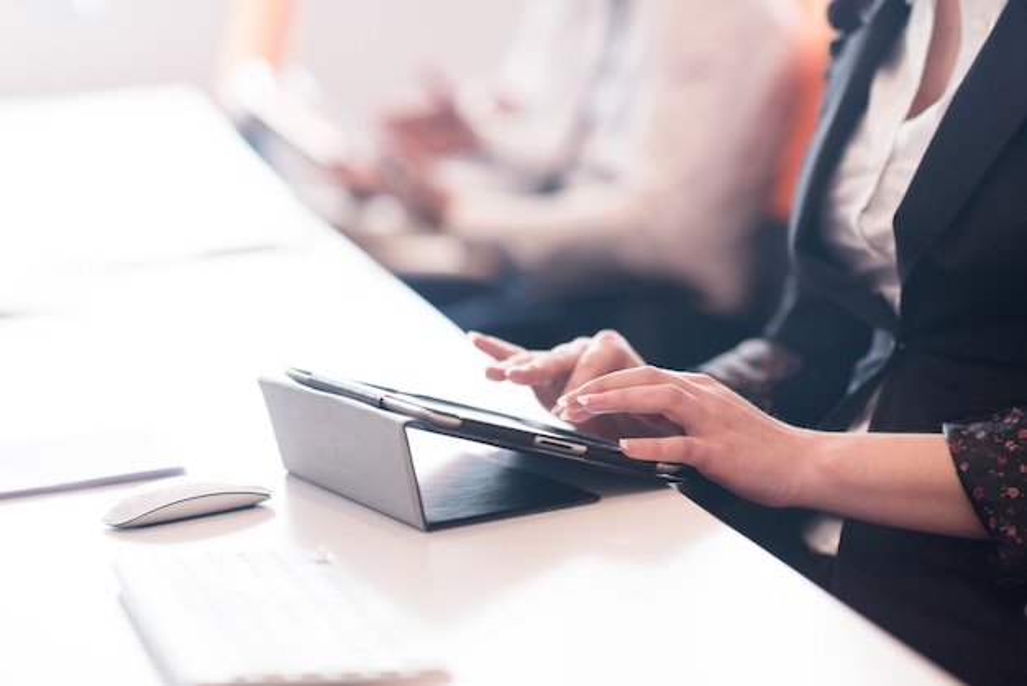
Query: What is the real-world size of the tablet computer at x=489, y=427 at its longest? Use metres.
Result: Roughly 0.23 metres at its longest.
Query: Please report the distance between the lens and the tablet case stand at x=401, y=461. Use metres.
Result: About 1.19 metres.
